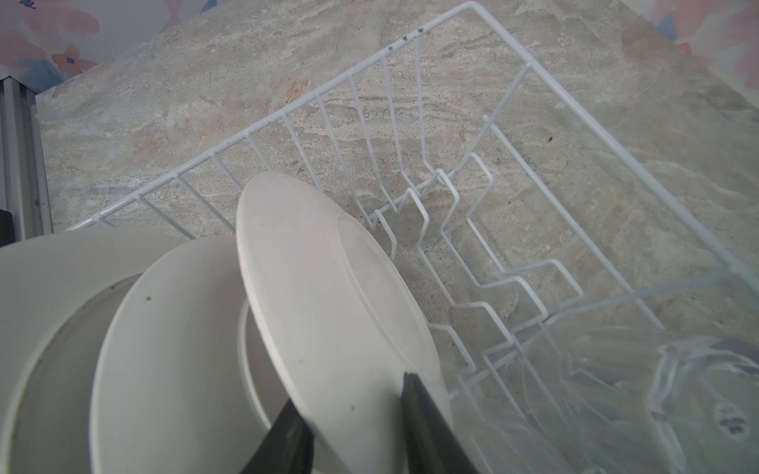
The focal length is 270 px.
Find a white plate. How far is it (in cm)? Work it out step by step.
Location: (338, 315)
Opposite edges: (251, 180), (402, 432)
Apparent size = sqrt((402 - 251)^2 + (432 - 180)^2) = 294 px
Real size ≈ 10.8 cm
Depth = focal length * real size / apparent size = 270 * 10.8 / 294 = 9.9 cm
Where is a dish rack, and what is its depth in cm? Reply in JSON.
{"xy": [391, 175], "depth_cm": 28.0}
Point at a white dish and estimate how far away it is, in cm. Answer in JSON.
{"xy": [172, 418], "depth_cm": 8.7}
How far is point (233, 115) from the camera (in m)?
0.322
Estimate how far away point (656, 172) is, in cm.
25.6
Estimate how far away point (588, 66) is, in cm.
29.8
